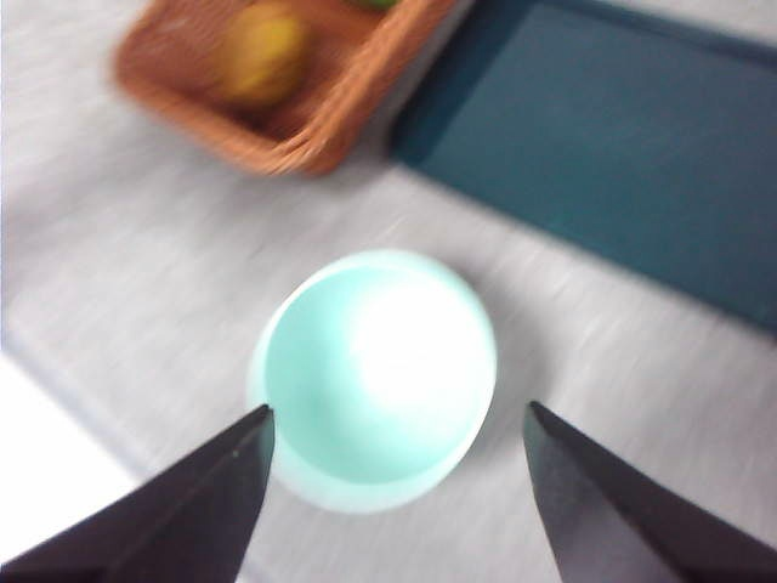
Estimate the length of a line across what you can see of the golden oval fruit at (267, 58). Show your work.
Real size ≈ 5.9 cm
Edges: (221, 43), (304, 71)
Size in pixels = √((304 − 221)² + (71 − 43)²) = 88 px
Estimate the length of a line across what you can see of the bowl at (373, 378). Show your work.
Real size ≈ 12.0 cm
Edges: (334, 262), (417, 497)
Size in pixels = √((417 − 334)² + (497 − 262)²) = 249 px
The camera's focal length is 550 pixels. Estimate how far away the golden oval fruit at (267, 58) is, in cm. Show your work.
Distance from the camera = focal length × real size / size in pixels = 550 × 5.9 / 88 = 36.9 cm
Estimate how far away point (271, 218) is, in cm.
37.5
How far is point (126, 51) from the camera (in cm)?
38.4
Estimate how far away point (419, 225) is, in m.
0.34
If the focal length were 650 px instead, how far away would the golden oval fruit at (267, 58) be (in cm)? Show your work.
Distance from the camera = focal length × real size / size in pixels = 650 × 5.9 / 88 = 43.6 cm
